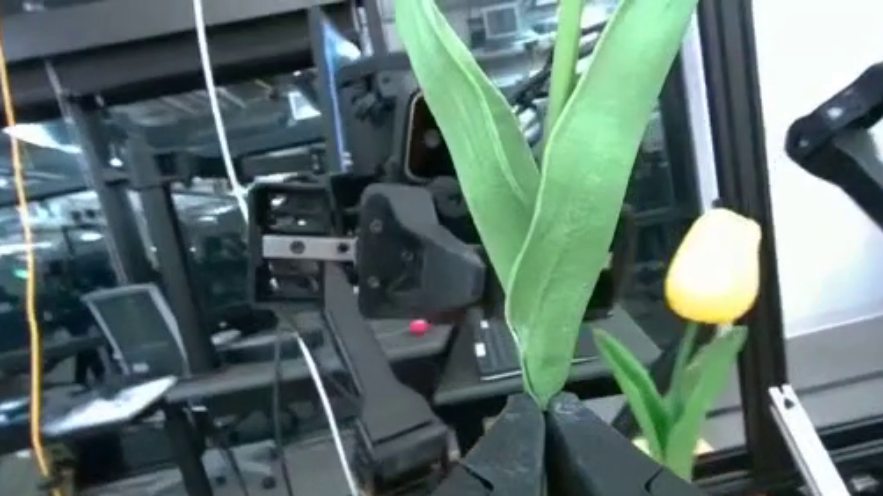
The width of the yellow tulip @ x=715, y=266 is 3.5 cm.
